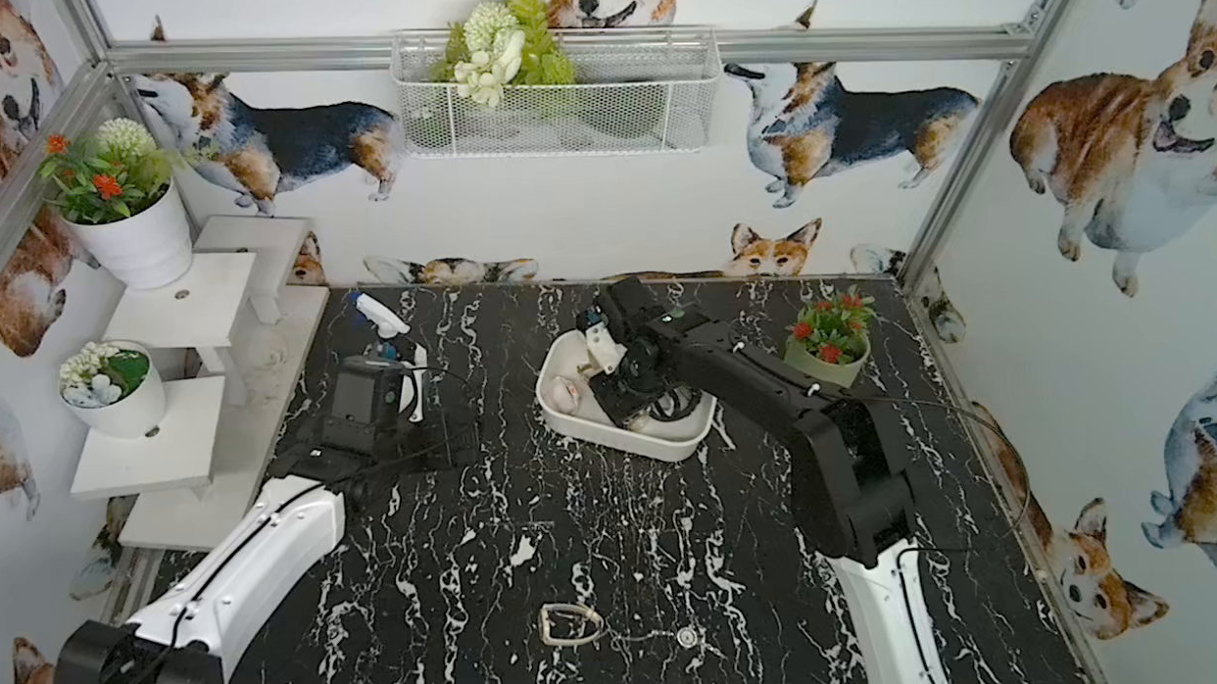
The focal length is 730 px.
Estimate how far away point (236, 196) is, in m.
1.131
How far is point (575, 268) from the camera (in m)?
1.267
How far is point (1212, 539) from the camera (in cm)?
73.8
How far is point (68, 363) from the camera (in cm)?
80.7
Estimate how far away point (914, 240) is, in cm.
122.6
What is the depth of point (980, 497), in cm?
99.2
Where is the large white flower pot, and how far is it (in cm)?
(112, 186), 81.9 cm
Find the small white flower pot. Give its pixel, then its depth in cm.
(117, 388), 80.8 cm
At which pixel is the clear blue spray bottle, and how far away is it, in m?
(367, 309), 0.969 m
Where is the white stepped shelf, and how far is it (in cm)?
(179, 480), 82.8 cm
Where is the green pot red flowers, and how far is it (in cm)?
(828, 341), 100.9 cm
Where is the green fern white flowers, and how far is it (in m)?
(502, 46), 0.799 m
